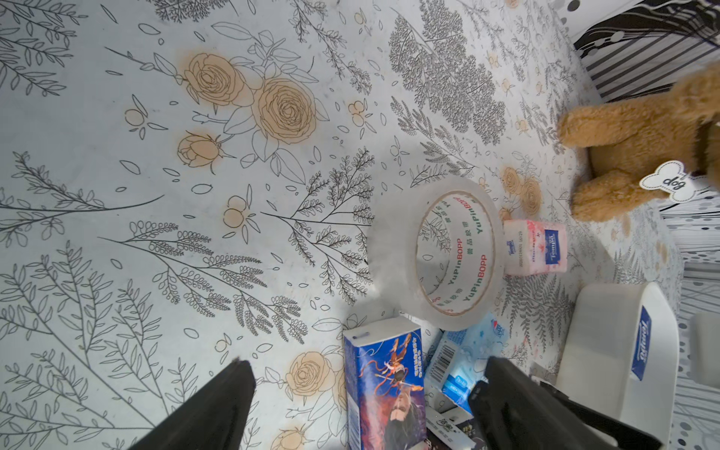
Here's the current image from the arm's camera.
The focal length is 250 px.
distance from fingertips to the dark blue picture packet at x=385, y=390?
A) 3.7 cm B) 8.0 cm C) 1.7 cm
Answer: B)
